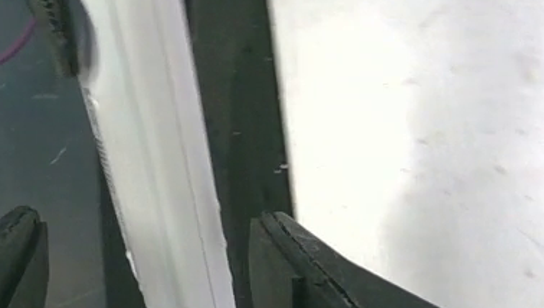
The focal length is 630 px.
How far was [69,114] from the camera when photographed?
429 mm

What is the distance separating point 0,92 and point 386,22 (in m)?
0.288

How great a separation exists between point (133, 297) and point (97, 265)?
35mm

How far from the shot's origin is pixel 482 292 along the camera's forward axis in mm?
331

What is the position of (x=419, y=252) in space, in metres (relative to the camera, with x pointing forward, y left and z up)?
(0.343, -0.074, -0.051)

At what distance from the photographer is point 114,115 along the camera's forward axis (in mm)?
134

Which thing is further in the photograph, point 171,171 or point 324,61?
point 324,61

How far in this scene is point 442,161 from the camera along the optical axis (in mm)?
344

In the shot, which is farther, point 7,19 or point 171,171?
point 7,19

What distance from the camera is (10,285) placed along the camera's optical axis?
0.111 metres

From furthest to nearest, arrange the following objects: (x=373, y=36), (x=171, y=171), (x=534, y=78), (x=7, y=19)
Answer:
(x=7, y=19)
(x=373, y=36)
(x=534, y=78)
(x=171, y=171)

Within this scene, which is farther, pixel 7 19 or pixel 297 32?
pixel 7 19

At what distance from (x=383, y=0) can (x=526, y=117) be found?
96mm

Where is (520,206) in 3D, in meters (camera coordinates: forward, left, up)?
(0.330, -0.118, -0.025)

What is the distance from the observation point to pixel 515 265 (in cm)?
32.8

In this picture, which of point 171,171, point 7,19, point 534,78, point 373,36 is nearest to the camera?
point 171,171

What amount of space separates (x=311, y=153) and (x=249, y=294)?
0.090 metres

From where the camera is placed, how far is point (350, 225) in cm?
35.7

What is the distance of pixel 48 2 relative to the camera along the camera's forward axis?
0.123m

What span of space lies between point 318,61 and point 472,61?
0.081 m

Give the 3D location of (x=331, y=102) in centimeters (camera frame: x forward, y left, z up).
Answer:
(36.7, -3.2, 2.9)

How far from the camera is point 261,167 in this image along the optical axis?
1.238 feet

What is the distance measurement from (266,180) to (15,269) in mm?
266
